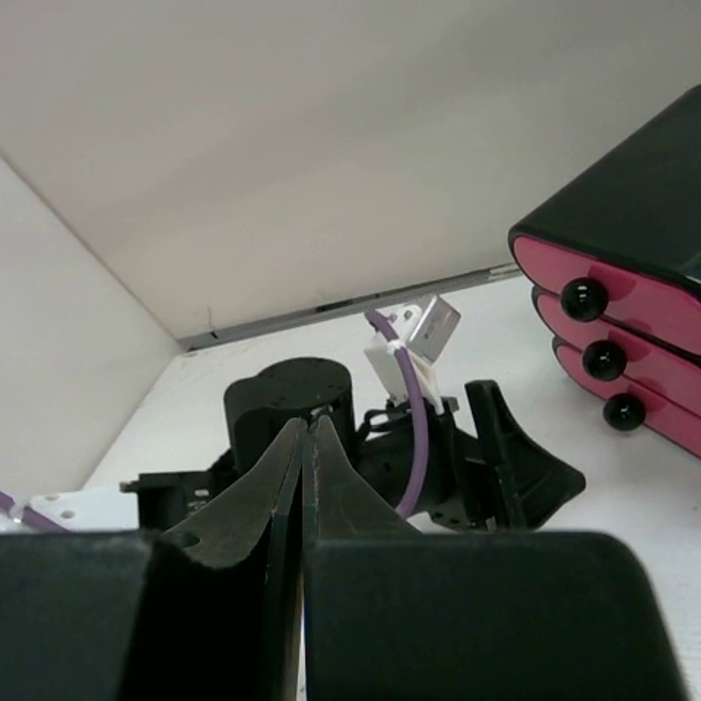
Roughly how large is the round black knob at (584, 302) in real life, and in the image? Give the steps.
Actual size ≈ 2.9 cm
Endpoints: (584, 278), (584, 322)
Size in the image = 322 - 278 = 44 px
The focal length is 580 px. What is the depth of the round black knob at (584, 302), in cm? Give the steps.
Distance = focal length * actual size / size in the image = 580 * 2.9 / 44 = 38.2 cm
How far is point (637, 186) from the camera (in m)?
0.394
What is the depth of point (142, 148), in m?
0.803
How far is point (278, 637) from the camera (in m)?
0.061
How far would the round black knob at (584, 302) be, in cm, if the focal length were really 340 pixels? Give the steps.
Distance = focal length * actual size / size in the image = 340 * 2.9 / 44 = 22.4 cm
